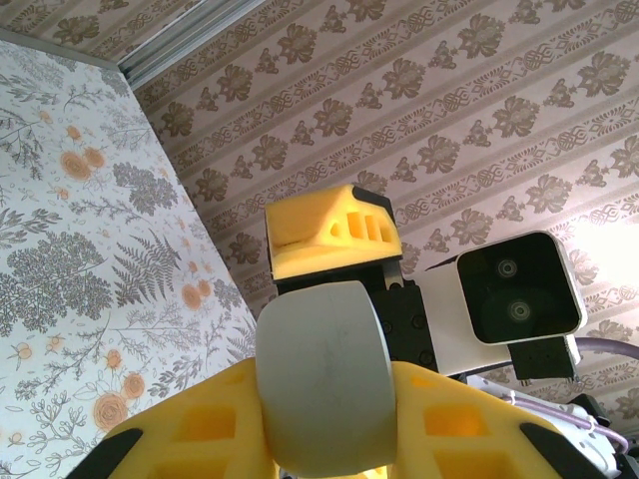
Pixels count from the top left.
(1) From the camera, how far is point (x=152, y=459)? Roughly is fine. Don't use digits.
Solution: Six centimetres.
(2) what is distance of point (x=226, y=123) to the camera
Roughly is fine. Don't use digits.
Solution: Seventy-three centimetres.
(3) Say the depth of point (x=442, y=307). Roughly is fine. Don't use digits.
Solution: Eighteen centimetres.
(4) Give an estimate of the distance between point (x=152, y=459) and point (x=354, y=217). Roughly is fine. Don't use digits.
Solution: Ten centimetres.
